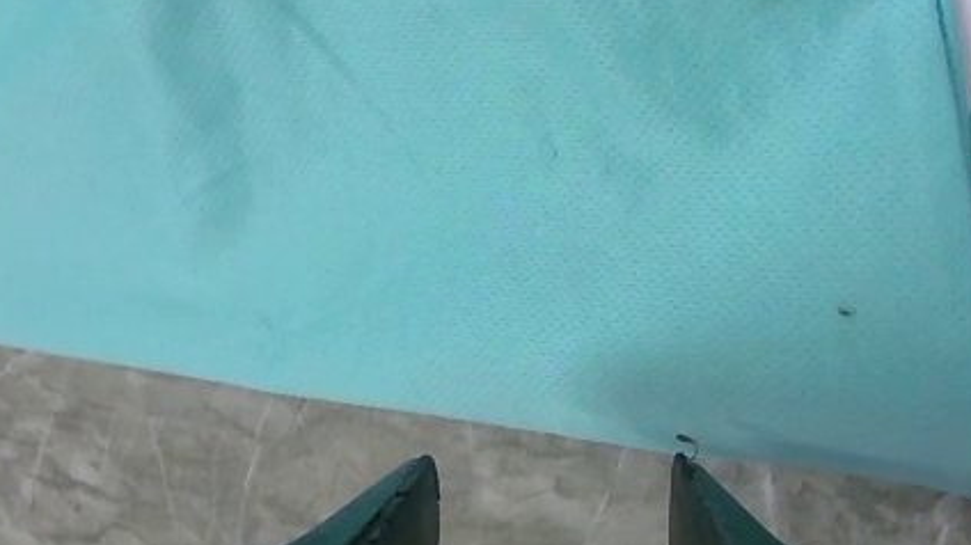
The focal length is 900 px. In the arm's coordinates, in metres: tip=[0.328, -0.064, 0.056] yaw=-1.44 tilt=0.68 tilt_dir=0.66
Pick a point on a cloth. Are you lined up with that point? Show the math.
Cloth: at (555, 129)
Spot straight below the gripper: (624, 413)
Error right in the picture ≈ -0.015 m
Error up in the picture ≈ 0.054 m
Picture right, in the arm's axes = (cos(yaw), sin(yaw)) = (cos(-1.44), sin(-1.44)) = (0.130, -0.991)
Picture up, in the arm's axes = (-sin(yaw), cos(yaw)) = (0.991, 0.130)
Move = error right * picture right + error up * picture up = -0.015 * (0.130, -0.991) + 0.054 * (0.991, 0.130) = (0.052, 0.022) m
New position = tip + move = (0.328, -0.064) + (0.052, 0.022) = (0.380, -0.042) m
Distance to move = sqrt(0.052^2 + 0.022^2) = 0.056 m
Lined up (within 0.02 m)? 0.056 >= 0.02, so no
